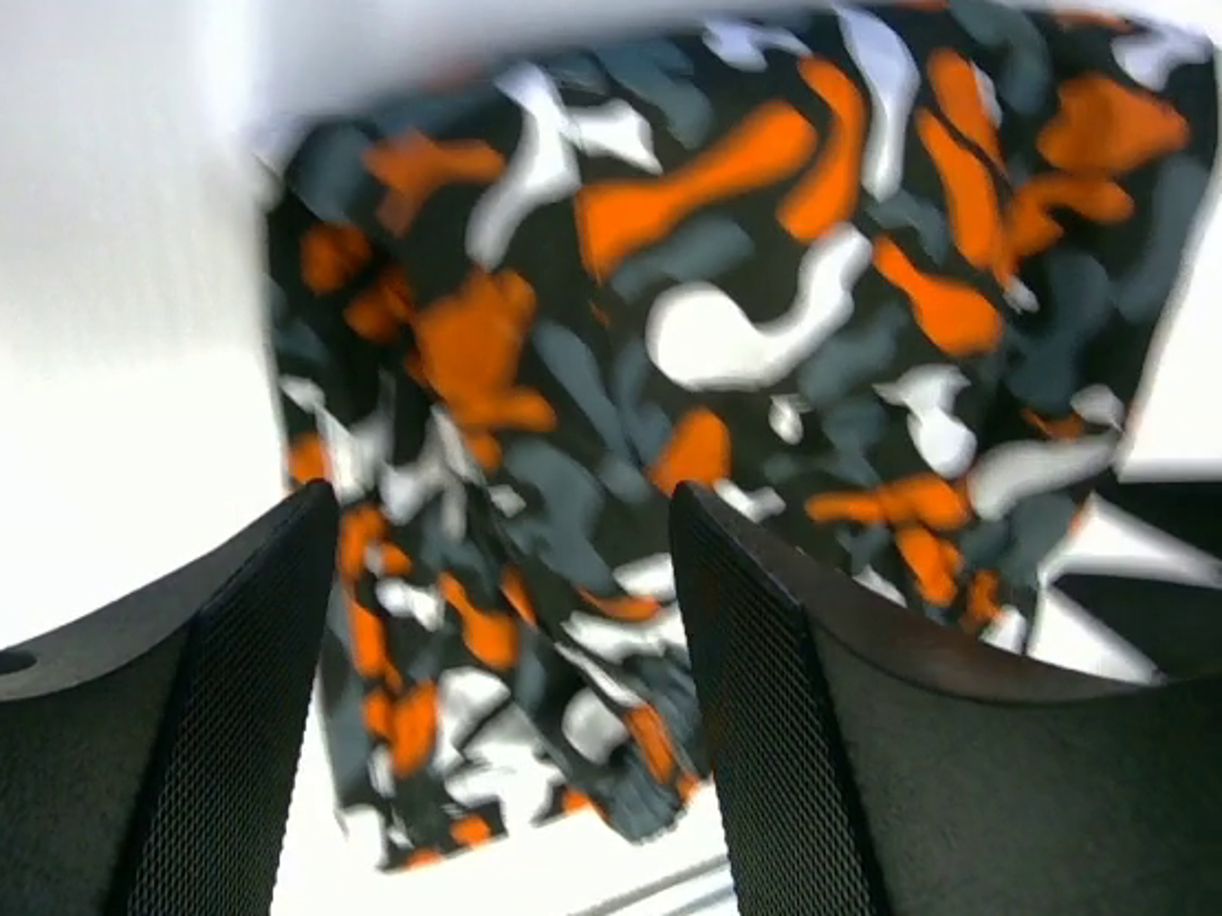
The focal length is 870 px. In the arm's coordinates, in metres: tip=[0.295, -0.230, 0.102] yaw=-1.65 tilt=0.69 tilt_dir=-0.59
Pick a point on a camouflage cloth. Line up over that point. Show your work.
Camouflage cloth: pixel (837, 265)
Where the gripper would land: (381, 383)
Error right in the picture ≈ 0.108 m
Error up in the picture ≈ 0.032 m
Picture right, in the arm's axes = (cos(yaw), sin(yaw)) = (cos(-1.65), sin(-1.65)) = (-0.079, -0.997)
Picture up, in the arm's axes = (-sin(yaw), cos(yaw)) = (0.997, -0.079)
Move = error right × picture right + error up × picture up = 0.108 × (-0.079, -0.997) + 0.032 × (0.997, -0.079) = (0.023, -0.110) m
Goal = tip + move = (0.295, -0.230) + (0.023, -0.110) = (0.318, -0.340) m
Length of the move = √(0.023² + (-0.110)²) = 0.112 m
Lined up to begin with (within 0.02 m)? 0.112 ≥ 0.02, so no
